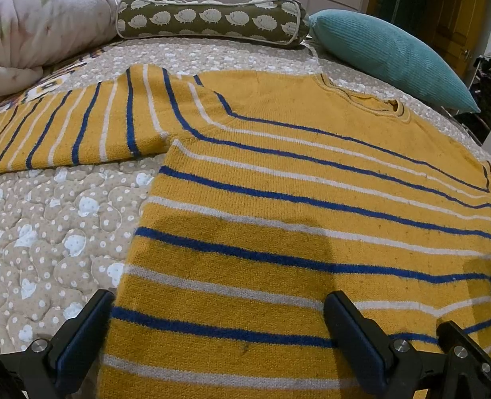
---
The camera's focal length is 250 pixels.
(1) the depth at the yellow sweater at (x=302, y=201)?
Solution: 14.6 cm.
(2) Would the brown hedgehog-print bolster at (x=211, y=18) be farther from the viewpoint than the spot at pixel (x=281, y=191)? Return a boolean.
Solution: True
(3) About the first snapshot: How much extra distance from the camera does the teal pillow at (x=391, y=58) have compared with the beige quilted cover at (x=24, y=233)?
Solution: 26.6 cm.
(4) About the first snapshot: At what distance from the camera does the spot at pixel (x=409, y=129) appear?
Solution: 25.6 cm.
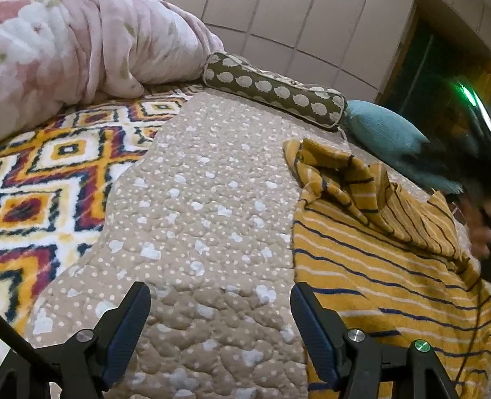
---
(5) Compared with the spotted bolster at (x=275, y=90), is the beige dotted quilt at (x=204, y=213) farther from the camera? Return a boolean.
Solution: False
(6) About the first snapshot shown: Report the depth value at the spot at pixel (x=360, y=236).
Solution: 13.5 cm.
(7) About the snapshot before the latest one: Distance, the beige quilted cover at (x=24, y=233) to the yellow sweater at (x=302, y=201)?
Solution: 17.5 cm.
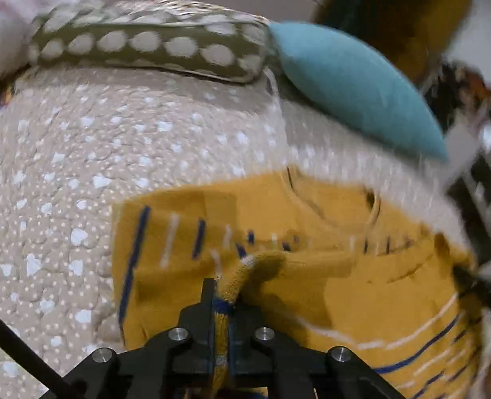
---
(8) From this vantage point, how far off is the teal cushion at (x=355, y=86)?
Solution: 33.4 cm.
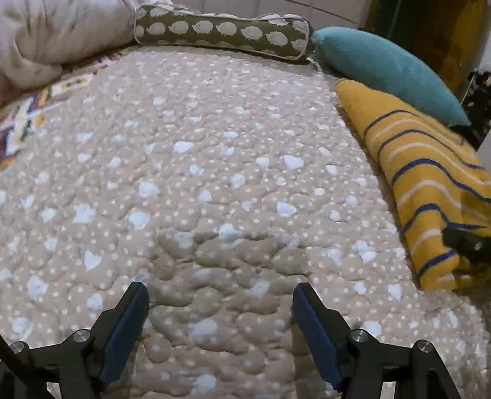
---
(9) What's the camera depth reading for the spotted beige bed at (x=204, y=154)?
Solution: 19.9 cm.
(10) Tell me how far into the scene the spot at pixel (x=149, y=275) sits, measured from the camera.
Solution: 11.7 cm.
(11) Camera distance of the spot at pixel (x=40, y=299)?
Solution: 8.7 cm.
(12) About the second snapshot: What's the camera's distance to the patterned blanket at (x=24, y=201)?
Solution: 17.0 cm.
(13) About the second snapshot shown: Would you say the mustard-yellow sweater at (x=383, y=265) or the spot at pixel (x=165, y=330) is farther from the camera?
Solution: The mustard-yellow sweater at (x=383, y=265).
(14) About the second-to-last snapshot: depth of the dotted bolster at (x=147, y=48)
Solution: 28.6 cm.
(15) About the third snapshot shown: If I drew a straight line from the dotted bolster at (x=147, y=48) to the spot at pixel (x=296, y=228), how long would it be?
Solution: 31.3 cm.
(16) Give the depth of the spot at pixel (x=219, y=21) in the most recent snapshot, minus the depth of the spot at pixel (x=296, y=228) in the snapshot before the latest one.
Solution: 20.6 cm.
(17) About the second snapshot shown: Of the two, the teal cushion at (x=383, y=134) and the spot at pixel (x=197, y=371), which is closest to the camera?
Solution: The spot at pixel (x=197, y=371).
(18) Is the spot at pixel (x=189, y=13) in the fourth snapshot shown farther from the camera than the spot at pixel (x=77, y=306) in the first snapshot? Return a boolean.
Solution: True
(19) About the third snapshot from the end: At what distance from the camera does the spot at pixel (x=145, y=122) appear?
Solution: 36.9 cm.
